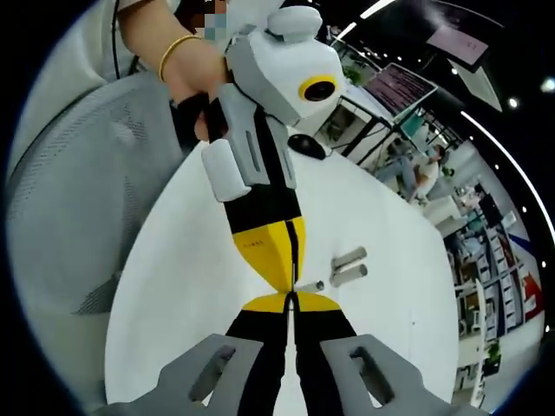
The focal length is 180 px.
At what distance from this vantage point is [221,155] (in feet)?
0.284

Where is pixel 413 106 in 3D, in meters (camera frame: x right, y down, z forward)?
(0.417, -0.346, 0.426)

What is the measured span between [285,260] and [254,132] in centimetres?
7.9

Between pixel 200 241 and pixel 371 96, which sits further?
pixel 371 96

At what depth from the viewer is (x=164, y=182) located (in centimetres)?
23.8

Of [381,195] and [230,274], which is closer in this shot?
[230,274]

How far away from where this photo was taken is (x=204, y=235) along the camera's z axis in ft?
0.733

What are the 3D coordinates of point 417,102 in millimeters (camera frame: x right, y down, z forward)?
(430, -357, 411)

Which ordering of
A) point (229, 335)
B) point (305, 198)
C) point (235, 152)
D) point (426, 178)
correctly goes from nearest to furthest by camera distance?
point (229, 335), point (235, 152), point (305, 198), point (426, 178)

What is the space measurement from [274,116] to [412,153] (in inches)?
117.16

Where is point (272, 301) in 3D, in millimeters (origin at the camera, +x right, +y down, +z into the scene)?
(-8, 51, 95)

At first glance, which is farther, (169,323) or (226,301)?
(226,301)

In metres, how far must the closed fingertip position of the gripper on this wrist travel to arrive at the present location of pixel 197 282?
0.129

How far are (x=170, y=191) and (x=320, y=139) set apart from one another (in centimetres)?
232.3

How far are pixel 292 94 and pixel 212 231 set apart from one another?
0.195 metres

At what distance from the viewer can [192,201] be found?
0.239 metres

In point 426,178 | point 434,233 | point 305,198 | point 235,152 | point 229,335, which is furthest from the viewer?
point 426,178

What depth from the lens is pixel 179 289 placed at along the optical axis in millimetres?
171

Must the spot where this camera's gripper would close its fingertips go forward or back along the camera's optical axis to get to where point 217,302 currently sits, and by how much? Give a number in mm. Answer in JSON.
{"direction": "forward", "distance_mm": 62}

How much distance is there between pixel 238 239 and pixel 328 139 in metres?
2.573

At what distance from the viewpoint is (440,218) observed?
8.364 ft

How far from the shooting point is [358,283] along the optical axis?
30.5cm

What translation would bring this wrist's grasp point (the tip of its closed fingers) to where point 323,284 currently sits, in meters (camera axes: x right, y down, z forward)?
(0.037, 0.023, 0.070)

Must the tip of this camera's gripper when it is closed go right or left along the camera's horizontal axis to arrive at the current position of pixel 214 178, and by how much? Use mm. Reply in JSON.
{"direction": "left", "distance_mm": 42}

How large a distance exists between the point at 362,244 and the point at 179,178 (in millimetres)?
370

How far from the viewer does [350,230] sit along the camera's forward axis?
37.3cm

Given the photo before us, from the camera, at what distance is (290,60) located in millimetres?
78
